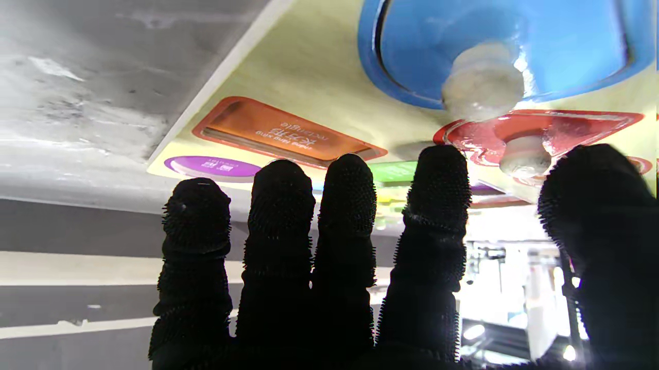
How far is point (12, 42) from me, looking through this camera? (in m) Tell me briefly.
Approximately 0.058 m.
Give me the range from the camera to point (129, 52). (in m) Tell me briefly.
0.061 m or so.
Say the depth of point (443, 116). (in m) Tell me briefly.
About 0.076 m.
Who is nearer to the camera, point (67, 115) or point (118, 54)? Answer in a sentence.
Point (118, 54) is closer.
